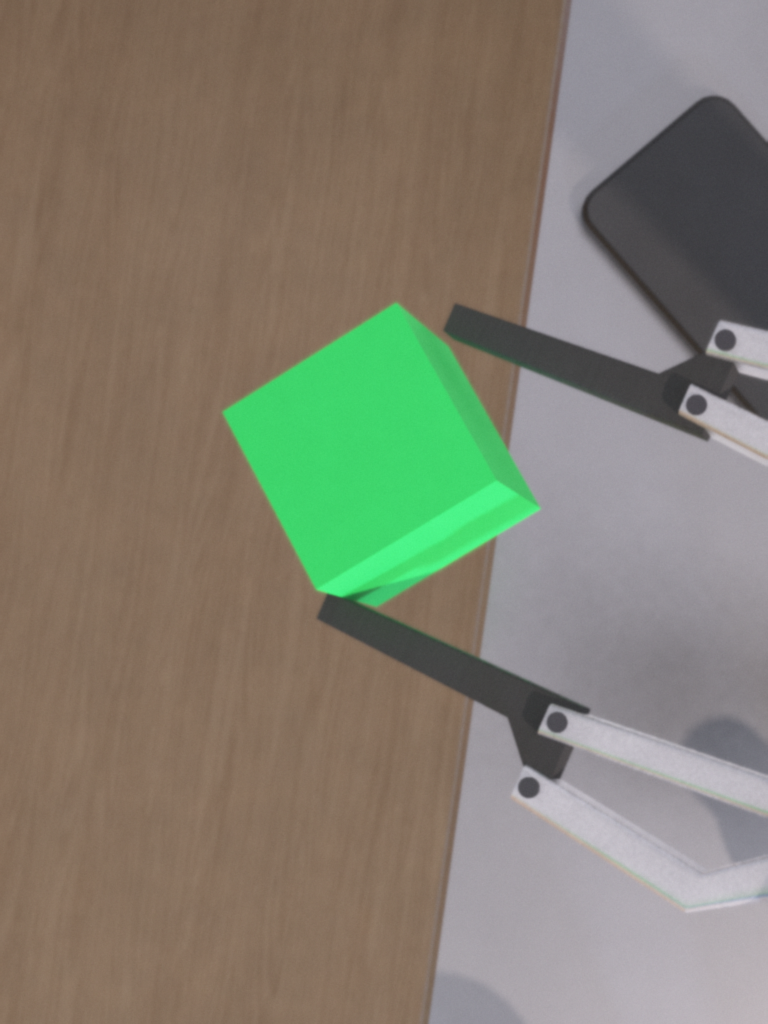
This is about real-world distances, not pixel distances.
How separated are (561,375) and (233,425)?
2.84 inches

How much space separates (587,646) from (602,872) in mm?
81

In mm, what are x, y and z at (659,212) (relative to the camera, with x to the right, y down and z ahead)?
(100, -109, 709)

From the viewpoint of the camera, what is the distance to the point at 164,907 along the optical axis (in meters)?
1.314

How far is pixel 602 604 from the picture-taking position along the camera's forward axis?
70.7cm

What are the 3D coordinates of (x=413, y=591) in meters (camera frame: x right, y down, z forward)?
(0.020, 0.054, 1.330)

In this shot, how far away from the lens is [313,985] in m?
1.311

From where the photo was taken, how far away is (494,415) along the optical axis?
4.392 feet

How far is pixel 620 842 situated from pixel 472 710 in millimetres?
300

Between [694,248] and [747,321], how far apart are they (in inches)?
1.29

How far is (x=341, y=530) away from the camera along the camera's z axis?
0.415 metres

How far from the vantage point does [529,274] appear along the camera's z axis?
717 mm

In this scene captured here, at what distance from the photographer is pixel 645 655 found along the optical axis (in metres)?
0.706

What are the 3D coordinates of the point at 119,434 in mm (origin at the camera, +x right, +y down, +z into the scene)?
(-181, -53, 1338)

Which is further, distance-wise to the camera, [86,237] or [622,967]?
[86,237]

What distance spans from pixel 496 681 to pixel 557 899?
0.301 metres

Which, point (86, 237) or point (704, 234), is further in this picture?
point (86, 237)

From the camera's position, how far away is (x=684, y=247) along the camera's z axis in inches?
27.88

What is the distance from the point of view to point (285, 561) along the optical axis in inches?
52.41

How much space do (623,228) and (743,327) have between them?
304 mm
